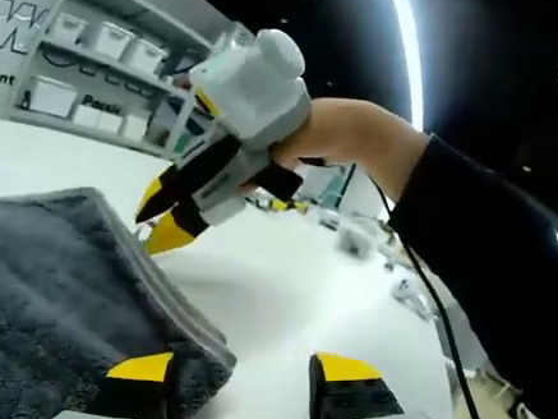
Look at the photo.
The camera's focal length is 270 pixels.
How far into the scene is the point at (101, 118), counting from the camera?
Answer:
1840 millimeters
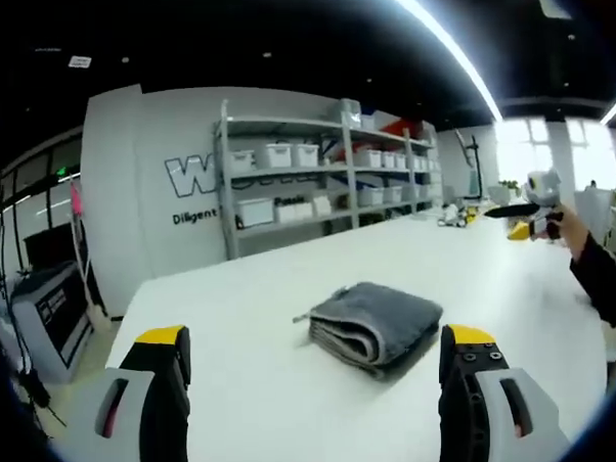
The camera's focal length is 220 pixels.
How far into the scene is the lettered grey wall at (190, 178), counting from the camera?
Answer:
2154 millimeters
